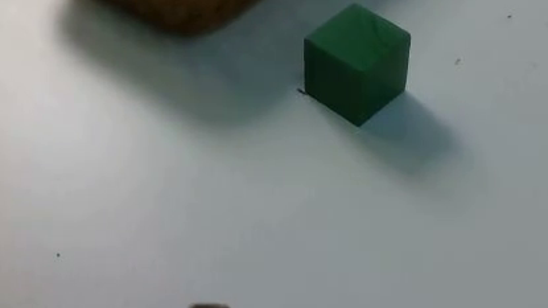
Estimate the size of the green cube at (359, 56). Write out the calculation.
Real size ≈ 6.7 cm
Edge pixels: (327, 105), (384, 19)
Apparent size = sqrt((384 - 327)^2 + (105 - 19)^2) = 103 px
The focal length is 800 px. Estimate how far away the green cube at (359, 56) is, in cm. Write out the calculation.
Distance = focal length * real size / apparent size = 800 * 6.7 / 103 = 52.0 cm
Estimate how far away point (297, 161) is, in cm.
51.2
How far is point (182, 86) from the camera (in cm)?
56.1
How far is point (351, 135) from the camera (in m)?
0.526
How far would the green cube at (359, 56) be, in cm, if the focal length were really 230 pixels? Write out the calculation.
Distance = focal length * real size / apparent size = 230 * 6.7 / 103 = 15.0 cm
